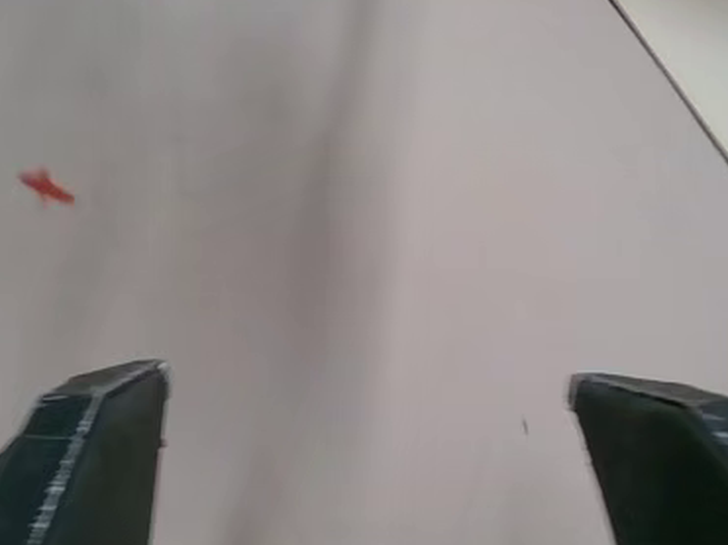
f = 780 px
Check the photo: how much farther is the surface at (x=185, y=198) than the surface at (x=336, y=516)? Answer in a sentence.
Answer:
How much farther the surface at (x=185, y=198) is than the surface at (x=336, y=516) from the camera: 3.9 centimeters.
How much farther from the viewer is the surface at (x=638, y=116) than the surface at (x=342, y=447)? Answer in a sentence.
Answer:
Relative to the camera, the surface at (x=638, y=116) is deeper than the surface at (x=342, y=447) by 9.7 centimeters.
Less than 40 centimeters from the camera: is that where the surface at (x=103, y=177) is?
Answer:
yes
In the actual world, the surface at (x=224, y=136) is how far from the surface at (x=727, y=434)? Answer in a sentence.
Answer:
The surface at (x=727, y=434) lies at a distance from the surface at (x=224, y=136) of about 17.7 centimeters.
